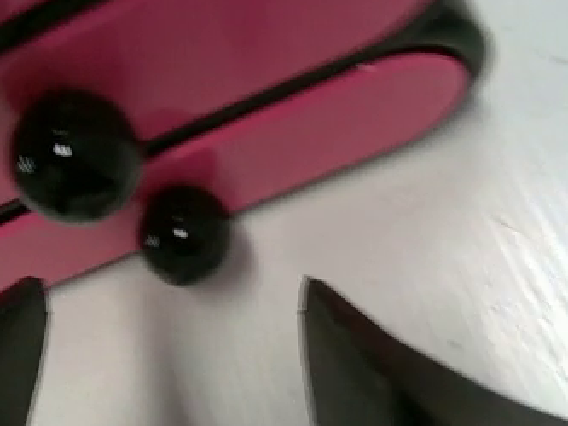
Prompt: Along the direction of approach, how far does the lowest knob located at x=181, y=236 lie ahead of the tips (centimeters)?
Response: 4.0 cm

